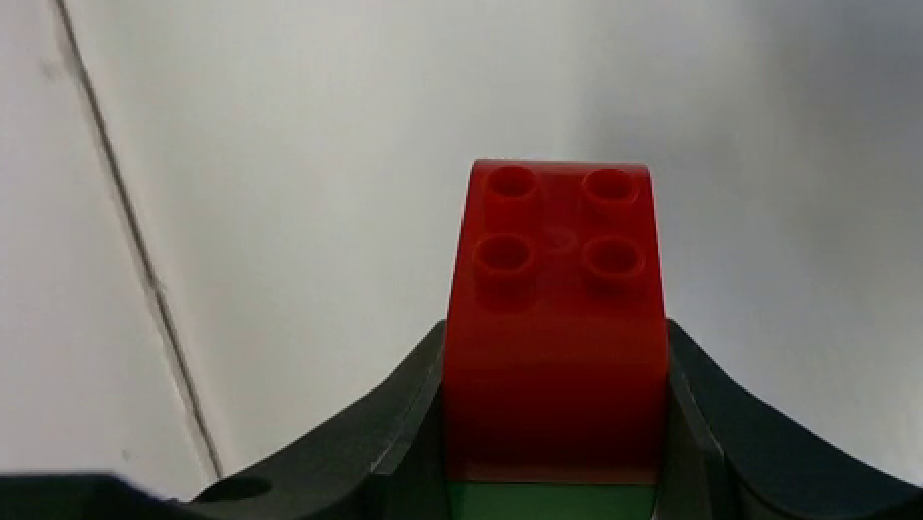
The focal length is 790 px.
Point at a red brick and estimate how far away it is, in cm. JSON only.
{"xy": [558, 340], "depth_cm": 11.0}
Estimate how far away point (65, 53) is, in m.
0.329
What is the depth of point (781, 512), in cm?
6.2
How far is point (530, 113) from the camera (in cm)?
24.6
